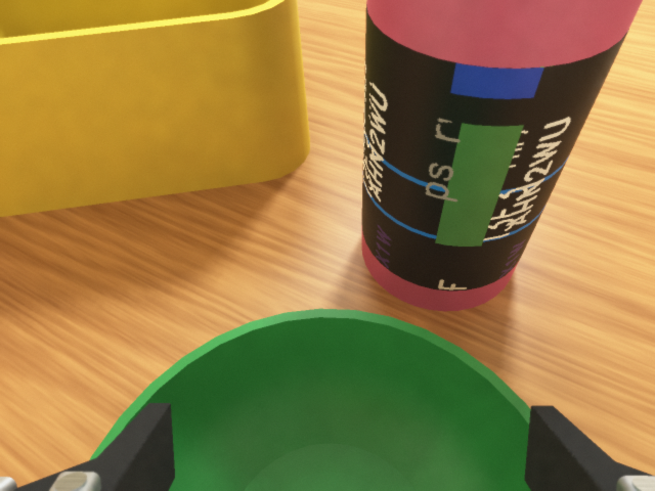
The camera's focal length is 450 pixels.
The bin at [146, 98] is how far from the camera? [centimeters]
approximately 18.9 cm
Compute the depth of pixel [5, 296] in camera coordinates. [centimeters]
approximately 19.6 cm
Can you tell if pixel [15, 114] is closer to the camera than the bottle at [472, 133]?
no
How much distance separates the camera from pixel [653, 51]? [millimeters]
approximately 295 mm
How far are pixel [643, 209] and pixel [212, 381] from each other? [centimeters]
approximately 20.5 cm
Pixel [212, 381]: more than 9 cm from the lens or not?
yes
